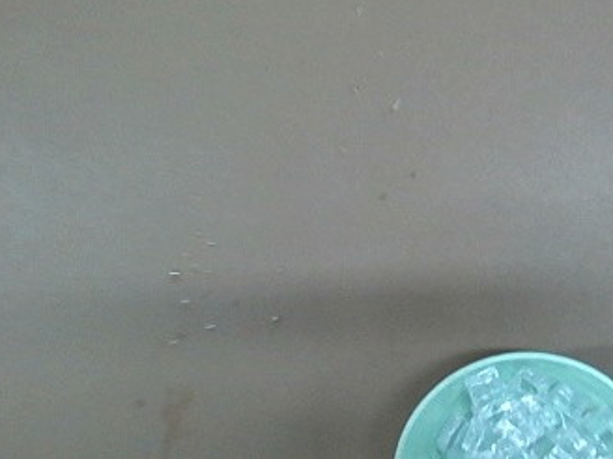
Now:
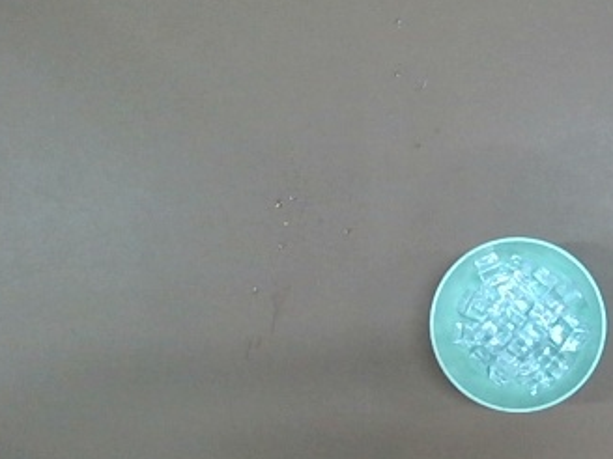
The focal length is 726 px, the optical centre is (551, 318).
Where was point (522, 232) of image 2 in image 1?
[533, 329]
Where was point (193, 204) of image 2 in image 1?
[43, 276]
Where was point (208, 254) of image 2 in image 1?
[66, 351]
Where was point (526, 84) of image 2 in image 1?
[544, 111]
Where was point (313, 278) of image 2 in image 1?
[222, 390]
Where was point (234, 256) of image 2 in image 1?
[105, 354]
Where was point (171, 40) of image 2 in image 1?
[5, 28]
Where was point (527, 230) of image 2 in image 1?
[542, 327]
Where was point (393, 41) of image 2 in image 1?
[345, 41]
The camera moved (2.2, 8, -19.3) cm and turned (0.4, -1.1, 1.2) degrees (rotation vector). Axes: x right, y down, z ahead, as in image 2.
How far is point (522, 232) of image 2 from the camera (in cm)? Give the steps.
Match in image 1: (533, 329)
Lens distortion: small
With the camera's turn undone = (533, 329) rotated by (-0.4, 1.1, -1.2) degrees = (547, 334)
Shift in y = 334 - 232 = 102 px
Pixels from centre = 334 - 318 = 16 px
Depth = (focal length * move down - pixels from centre * move ahead) / shift = (726 * 8 - 16 * (-19.3)) / 102 = (5808 - (-308.8)) / 102 = 6116.8 / 102 = 60.0 cm
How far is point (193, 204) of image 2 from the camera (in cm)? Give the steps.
Match in image 1: (43, 276)
Lens distortion: too large to triangulate
Depth by eye ≈ 59.6 cm
